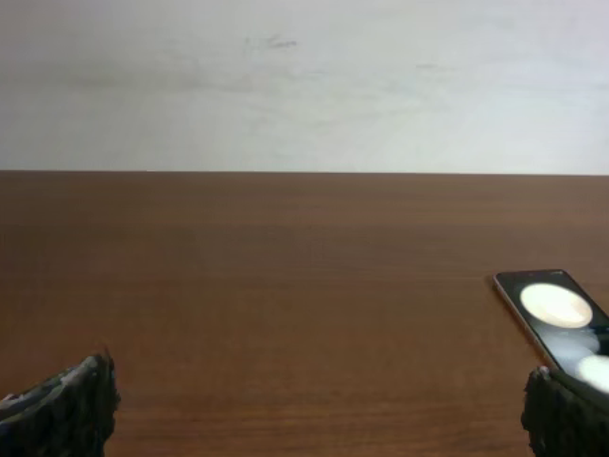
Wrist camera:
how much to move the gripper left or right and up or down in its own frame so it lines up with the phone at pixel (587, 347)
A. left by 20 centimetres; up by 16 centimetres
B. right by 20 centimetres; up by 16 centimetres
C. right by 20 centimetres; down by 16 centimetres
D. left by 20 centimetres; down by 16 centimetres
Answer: C
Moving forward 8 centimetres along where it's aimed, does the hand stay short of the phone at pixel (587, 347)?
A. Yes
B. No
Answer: A
